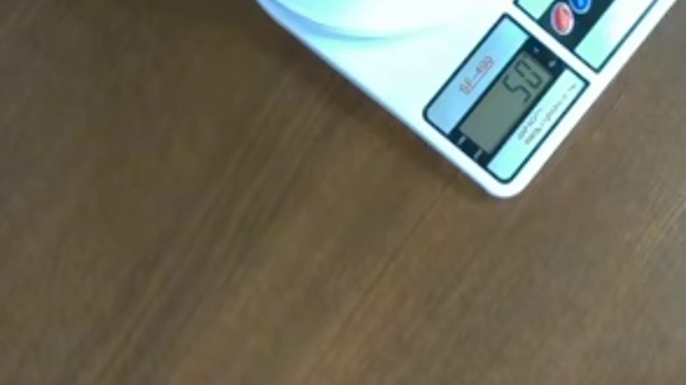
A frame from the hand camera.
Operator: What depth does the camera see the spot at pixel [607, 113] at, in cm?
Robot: 37.9 centimeters
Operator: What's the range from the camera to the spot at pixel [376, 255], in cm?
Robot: 38.7 centimeters
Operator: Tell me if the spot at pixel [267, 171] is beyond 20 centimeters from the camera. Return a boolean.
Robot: true
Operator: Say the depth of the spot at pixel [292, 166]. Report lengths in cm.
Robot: 40.1 centimeters
